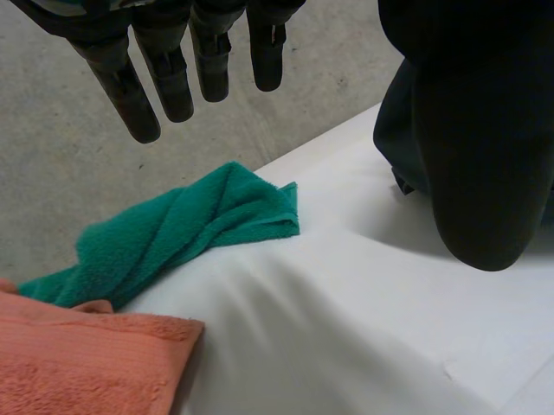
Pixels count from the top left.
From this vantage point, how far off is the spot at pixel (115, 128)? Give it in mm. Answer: 538 mm
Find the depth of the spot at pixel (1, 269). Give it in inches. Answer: 20.0 in
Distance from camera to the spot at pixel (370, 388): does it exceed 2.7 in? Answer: Yes
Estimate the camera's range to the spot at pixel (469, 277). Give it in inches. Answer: 7.3 in
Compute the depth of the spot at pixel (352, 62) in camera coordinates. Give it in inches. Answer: 27.1 in
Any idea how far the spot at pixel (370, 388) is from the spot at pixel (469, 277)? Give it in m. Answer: 0.086 m
